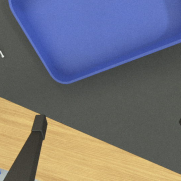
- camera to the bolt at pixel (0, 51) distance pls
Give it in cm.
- about 29.4 centimeters
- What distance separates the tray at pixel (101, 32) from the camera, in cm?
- about 24.9 centimeters
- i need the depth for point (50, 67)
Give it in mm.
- about 275 millimeters
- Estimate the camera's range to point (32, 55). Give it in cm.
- about 29.1 centimeters
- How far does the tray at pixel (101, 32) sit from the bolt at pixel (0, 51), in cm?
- about 18.2 centimeters
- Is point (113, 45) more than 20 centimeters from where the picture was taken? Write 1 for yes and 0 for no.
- 1
